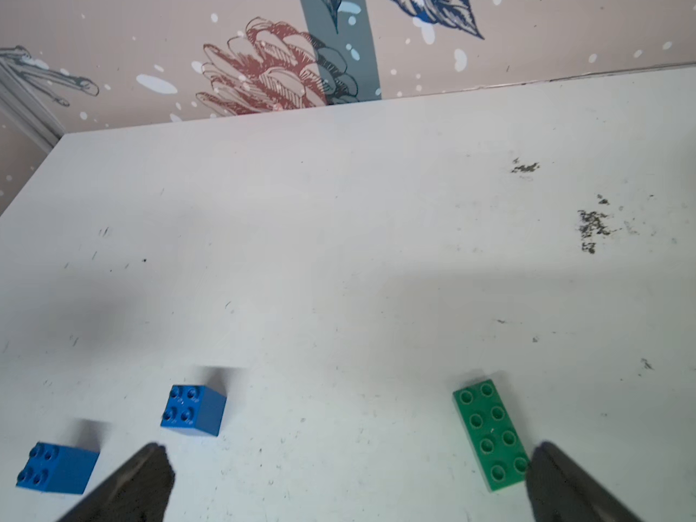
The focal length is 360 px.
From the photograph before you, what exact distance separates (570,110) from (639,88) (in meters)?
0.080

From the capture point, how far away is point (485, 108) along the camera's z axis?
463 millimetres

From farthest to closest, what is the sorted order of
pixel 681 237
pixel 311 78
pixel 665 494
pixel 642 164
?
pixel 311 78 > pixel 642 164 > pixel 681 237 > pixel 665 494

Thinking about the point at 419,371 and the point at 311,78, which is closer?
the point at 419,371

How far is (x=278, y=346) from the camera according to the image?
0.356 m

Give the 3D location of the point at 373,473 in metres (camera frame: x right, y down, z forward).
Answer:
(0.020, 0.152, 0.284)

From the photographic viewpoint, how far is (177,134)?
592 mm

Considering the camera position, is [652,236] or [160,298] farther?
[160,298]

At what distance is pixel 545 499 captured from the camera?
8.9 cm

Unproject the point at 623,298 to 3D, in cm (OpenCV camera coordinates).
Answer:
(23.2, 2.9, 30.8)

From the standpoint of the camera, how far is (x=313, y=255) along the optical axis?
0.405 metres

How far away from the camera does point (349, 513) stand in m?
0.274

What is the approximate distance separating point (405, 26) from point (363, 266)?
12.24 inches

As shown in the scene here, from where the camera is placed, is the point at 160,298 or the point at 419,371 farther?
the point at 160,298

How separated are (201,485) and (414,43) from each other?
525 mm

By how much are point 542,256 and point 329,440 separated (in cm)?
24.6

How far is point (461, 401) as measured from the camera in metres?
0.273

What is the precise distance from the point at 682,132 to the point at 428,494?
1.382 ft

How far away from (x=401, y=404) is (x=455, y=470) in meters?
0.058

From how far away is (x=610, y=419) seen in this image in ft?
0.877

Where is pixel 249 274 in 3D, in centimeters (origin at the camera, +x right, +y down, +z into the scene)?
(-11.0, 1.4, 41.0)

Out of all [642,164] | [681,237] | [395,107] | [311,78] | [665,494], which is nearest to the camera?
[665,494]

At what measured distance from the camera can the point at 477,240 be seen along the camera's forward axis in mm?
368
